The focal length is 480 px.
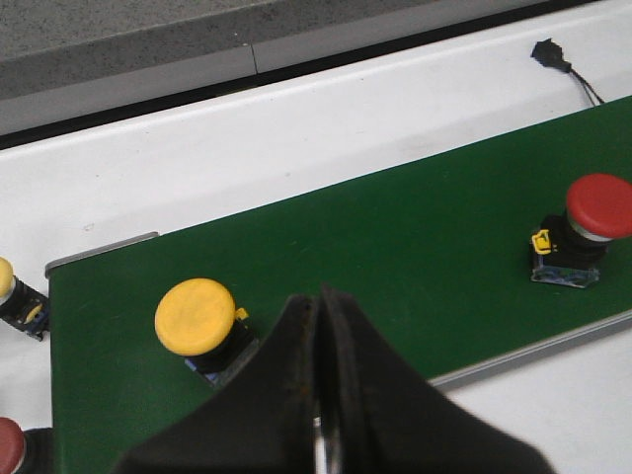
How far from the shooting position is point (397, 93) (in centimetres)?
47.7

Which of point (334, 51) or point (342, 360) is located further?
point (334, 51)

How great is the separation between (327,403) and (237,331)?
161 mm

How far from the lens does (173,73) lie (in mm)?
459

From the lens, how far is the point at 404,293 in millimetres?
305

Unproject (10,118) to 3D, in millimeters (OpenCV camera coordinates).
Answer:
(-285, -90, 453)

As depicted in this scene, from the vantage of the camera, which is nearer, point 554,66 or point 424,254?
point 424,254

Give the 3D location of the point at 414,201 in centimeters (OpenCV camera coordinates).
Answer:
(6.8, -0.9, 33.8)

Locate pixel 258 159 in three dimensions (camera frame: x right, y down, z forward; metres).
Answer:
(-0.054, -0.051, 0.447)

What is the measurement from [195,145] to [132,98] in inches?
3.20

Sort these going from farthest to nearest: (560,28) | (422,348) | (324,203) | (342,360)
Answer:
(560,28), (324,203), (422,348), (342,360)

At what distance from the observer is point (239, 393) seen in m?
0.073

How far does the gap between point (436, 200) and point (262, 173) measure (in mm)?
170

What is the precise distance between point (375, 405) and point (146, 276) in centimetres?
28.0

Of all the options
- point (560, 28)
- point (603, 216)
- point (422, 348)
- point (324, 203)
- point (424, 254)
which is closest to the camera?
point (603, 216)

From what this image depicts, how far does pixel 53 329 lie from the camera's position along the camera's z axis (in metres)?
0.307

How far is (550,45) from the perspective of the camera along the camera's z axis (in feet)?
1.566

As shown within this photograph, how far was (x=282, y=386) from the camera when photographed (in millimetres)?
75

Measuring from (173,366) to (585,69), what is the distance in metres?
0.458

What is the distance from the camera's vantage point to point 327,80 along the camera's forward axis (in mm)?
491

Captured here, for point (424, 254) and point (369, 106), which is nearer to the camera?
point (424, 254)

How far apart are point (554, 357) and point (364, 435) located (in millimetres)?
333

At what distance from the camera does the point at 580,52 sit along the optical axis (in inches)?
19.25
